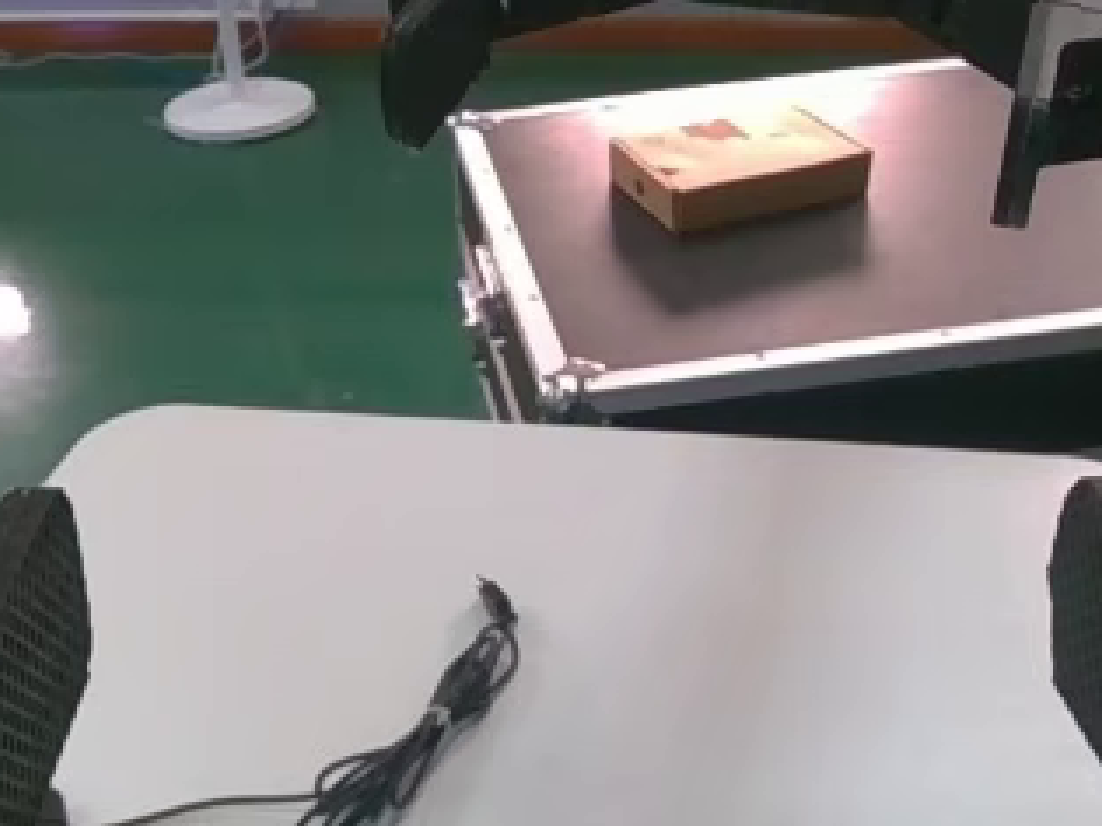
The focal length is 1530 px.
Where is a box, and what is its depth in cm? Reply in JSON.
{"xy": [708, 173], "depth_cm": 162.4}
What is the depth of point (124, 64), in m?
3.609
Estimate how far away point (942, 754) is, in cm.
64.8
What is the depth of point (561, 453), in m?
0.839
